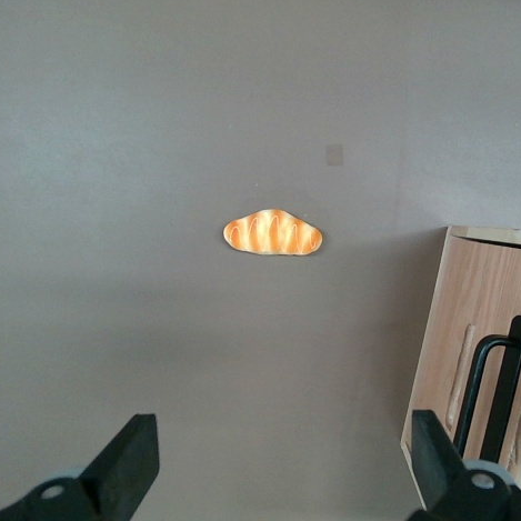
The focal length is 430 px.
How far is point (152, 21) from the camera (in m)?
0.593
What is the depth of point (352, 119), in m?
0.606
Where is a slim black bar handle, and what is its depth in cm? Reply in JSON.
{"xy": [508, 382], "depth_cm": 37.3}
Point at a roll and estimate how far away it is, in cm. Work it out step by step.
Position in the image: (272, 233)
Edges: (222, 232), (320, 232)
Size in the image = 320 - 222 = 98 px
Real size ≈ 13.5 cm
Distance from the camera = focal length * real size / size in the image = 430 * 13.5 / 98 = 59.2 cm
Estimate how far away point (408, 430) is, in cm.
63.0
